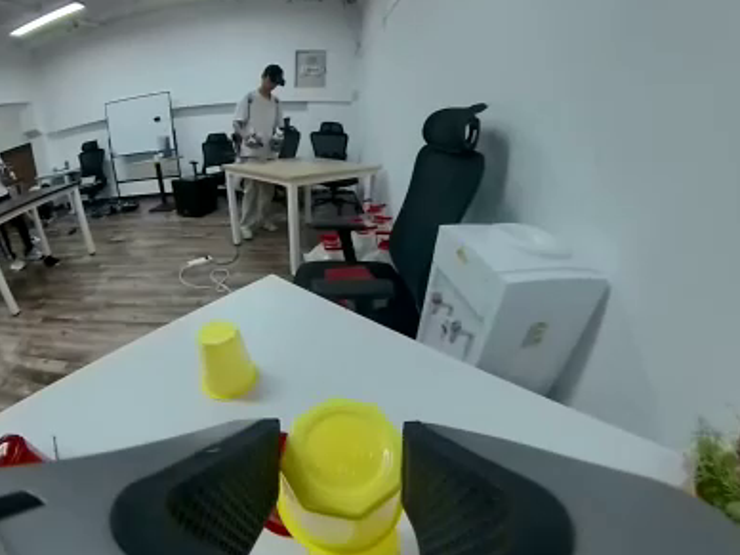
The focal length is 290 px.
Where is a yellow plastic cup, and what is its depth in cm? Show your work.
Position in the image: (229, 374)
Edge pixels: (200, 362), (248, 358)
Apparent size = sqrt((248 - 200)^2 + (362 - 358)^2) = 48 px
Real size ≈ 5.4 cm
Distance = focal length * real size / apparent size = 290 * 5.4 / 48 = 32.6 cm
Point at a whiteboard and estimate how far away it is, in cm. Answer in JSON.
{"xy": [142, 119], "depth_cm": 365.7}
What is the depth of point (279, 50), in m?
3.577
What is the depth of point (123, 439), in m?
0.251
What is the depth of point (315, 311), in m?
0.485
